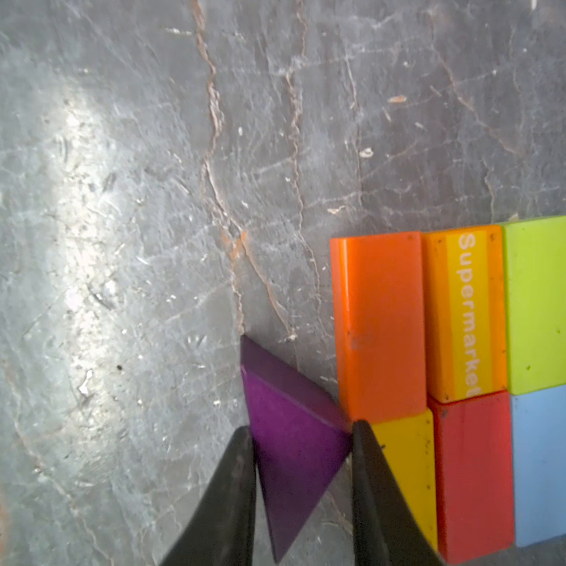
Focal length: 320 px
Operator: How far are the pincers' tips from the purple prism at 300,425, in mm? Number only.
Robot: 13
